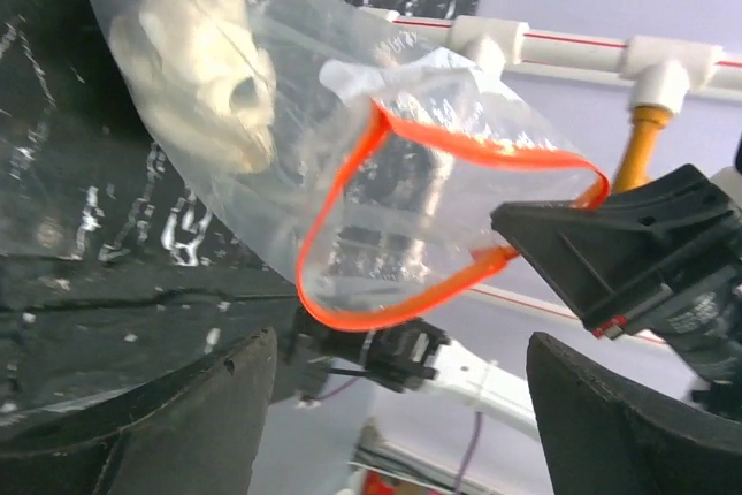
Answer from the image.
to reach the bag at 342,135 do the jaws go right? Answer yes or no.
no

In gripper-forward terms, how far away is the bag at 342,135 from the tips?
Approx. 9.9 centimetres.

